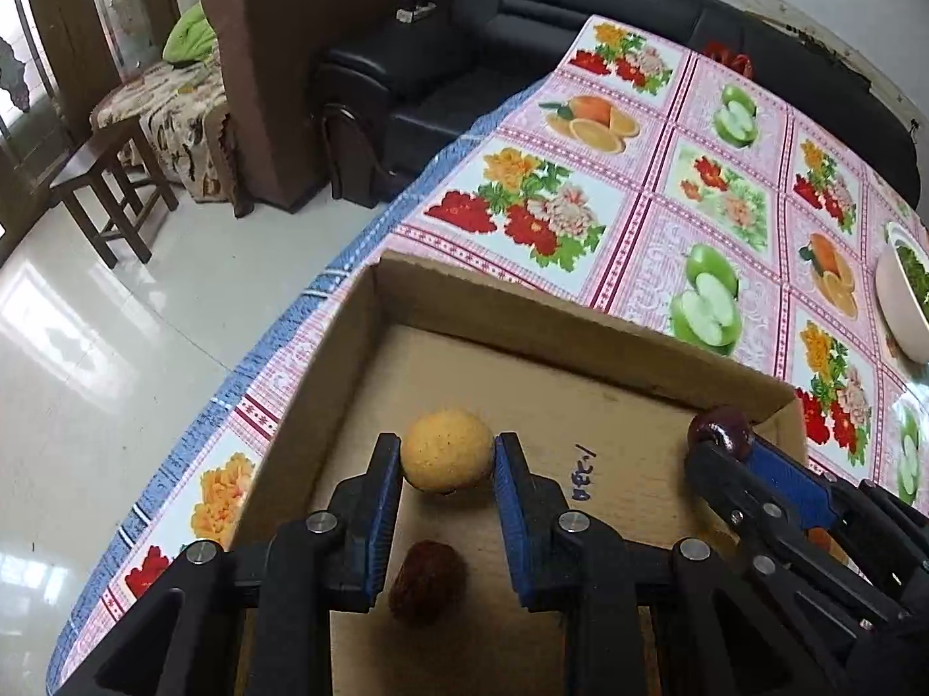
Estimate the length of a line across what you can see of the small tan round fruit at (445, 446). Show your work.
Actual size ≈ 2.3 cm
Edge pixels: (437, 412), (457, 489)
Apparent size = sqrt((457 - 437)^2 + (489 - 412)^2) = 80 px
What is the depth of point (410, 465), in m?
0.111
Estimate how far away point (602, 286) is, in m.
0.201
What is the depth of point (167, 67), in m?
1.418
